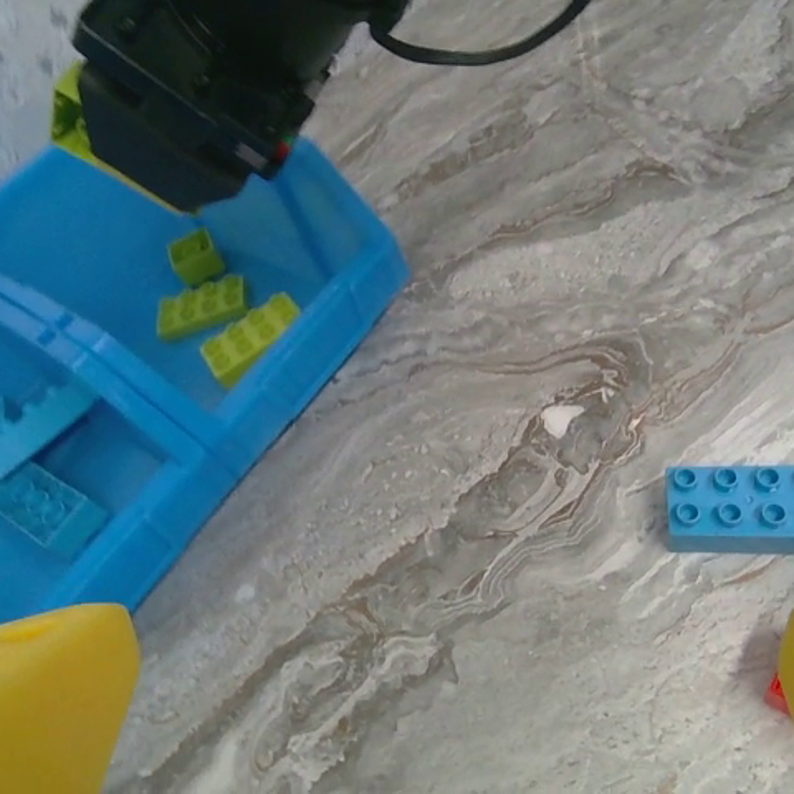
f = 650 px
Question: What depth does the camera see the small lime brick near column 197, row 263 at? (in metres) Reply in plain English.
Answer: The camera sees the small lime brick near column 197, row 263 at a depth of 0.456 metres.

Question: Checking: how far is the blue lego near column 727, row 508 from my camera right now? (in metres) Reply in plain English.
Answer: The distance from the camera to the blue lego near column 727, row 508 is 0.263 metres.

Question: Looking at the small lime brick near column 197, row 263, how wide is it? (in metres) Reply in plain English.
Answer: The span of the small lime brick near column 197, row 263 from edge to edge is 0.033 metres.

